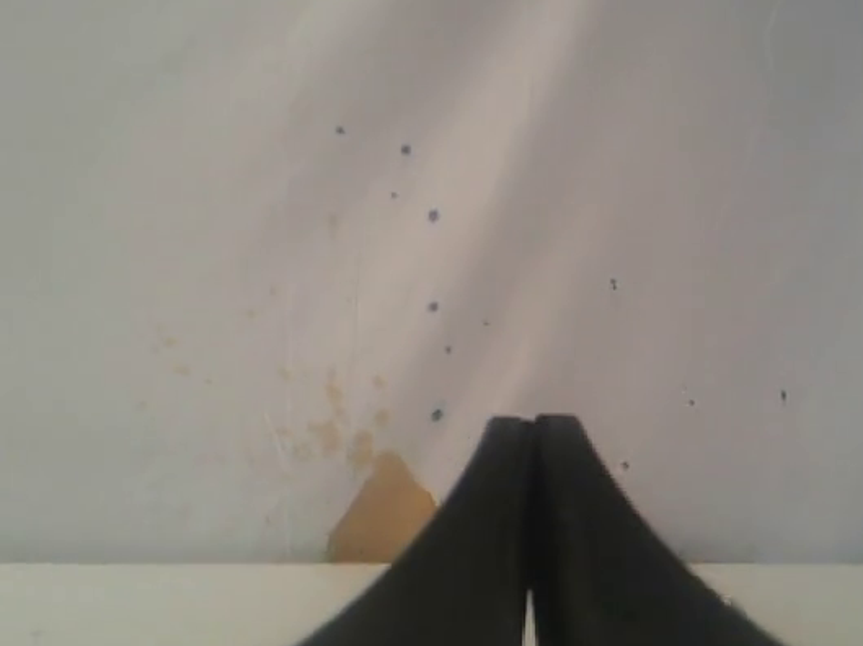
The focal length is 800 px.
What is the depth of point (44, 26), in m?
0.603
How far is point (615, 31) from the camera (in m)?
0.656
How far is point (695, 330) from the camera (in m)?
0.721
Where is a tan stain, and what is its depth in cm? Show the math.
Position in the image: (384, 511)
Edge pixels: (359, 561), (412, 473)
Apparent span = sqrt((412 - 359)^2 + (561 - 473)^2) = 103 px
Actual span: about 9.2 cm
Distance from the camera = focal length * actual span / apparent span = 800 * 9.2 / 103 = 71.5 cm
